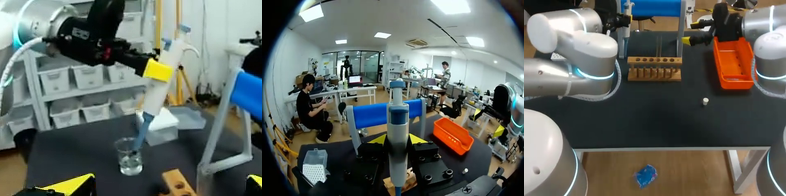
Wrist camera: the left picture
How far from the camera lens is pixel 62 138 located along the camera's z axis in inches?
29.01

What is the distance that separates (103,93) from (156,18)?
37.50 inches

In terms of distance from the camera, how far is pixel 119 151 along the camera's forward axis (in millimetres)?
499

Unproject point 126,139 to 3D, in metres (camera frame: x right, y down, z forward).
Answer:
(-0.013, 0.107, 0.545)

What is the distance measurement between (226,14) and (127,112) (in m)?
1.91

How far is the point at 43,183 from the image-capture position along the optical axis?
516 millimetres

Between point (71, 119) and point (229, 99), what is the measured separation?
1.85 meters

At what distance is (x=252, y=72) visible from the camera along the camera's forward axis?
1.41 meters

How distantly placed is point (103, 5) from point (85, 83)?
1.67 metres

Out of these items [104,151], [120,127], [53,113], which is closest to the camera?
[104,151]

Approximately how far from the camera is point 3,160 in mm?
1838

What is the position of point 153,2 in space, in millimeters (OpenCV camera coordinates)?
(172, -852, 1745)

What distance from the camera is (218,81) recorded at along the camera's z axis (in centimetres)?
285.1

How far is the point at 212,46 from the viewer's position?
265.0 centimetres

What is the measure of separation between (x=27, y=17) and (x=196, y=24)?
2524 mm

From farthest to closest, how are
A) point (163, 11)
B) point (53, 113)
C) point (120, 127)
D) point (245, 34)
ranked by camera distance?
point (245, 34) > point (163, 11) > point (53, 113) > point (120, 127)

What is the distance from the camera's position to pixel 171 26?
2.39 meters

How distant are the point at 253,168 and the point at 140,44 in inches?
80.58

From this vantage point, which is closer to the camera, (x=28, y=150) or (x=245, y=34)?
(x=28, y=150)

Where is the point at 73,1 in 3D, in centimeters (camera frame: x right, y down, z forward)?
(-52.7, -82.1, 165.0)

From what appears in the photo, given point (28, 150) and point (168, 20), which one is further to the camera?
point (168, 20)

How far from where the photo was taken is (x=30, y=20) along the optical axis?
12.05 inches

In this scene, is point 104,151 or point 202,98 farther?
point 202,98
